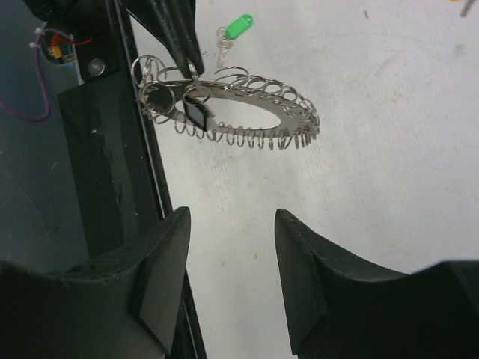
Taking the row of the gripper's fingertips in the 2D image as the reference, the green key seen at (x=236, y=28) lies above it.
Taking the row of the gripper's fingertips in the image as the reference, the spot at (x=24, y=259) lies below it.
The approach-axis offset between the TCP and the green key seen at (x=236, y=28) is 15 in.
